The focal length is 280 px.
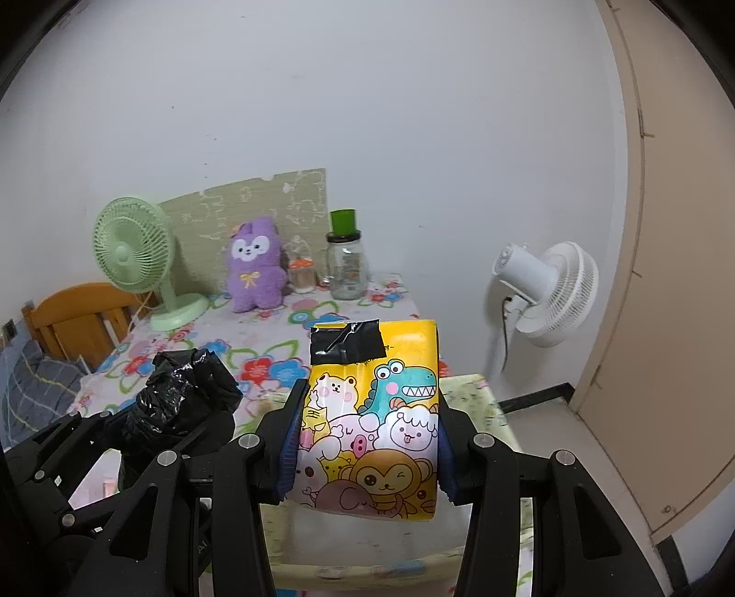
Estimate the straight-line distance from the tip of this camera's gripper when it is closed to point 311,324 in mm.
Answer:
420

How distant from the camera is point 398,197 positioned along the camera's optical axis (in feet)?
2.172

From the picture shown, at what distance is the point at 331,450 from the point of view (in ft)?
0.291

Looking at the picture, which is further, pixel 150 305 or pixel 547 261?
pixel 150 305

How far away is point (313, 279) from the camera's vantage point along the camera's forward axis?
2.191 ft

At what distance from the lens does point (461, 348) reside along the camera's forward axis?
90.3 centimetres

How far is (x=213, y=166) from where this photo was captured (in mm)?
568

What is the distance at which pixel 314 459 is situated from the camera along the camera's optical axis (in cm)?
8.8

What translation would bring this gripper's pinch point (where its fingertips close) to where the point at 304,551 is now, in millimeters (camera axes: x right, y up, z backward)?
(-54, -169, -49)

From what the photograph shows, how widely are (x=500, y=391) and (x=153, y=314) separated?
1.244 meters

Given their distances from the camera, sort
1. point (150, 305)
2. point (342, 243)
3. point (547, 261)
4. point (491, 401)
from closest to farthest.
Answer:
1. point (491, 401)
2. point (342, 243)
3. point (547, 261)
4. point (150, 305)

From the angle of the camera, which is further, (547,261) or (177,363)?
(547,261)

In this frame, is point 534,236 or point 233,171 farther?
point 534,236

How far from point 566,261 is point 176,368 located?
0.766 m

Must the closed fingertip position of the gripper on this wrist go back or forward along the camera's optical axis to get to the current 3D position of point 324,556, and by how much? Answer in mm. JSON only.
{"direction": "forward", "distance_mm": 45}

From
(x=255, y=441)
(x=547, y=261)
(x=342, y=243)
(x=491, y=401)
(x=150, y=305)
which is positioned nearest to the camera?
(x=255, y=441)

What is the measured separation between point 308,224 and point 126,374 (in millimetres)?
551

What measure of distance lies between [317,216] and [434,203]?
0.986 feet

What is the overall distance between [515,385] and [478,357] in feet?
0.971

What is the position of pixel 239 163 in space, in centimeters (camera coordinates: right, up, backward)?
(-31.1, 37.3, -57.6)

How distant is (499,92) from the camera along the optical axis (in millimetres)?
524

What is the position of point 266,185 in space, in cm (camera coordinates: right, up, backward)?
(-24.3, 31.7, -61.4)

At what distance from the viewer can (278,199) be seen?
2.083 ft

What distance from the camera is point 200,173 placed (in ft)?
1.866

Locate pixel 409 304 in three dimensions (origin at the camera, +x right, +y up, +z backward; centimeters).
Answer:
(9.2, 2.2, -58.2)

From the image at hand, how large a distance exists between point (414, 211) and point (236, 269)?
0.456 metres

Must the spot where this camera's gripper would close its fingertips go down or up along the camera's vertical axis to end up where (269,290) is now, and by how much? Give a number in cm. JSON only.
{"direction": "up", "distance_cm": 9.0}
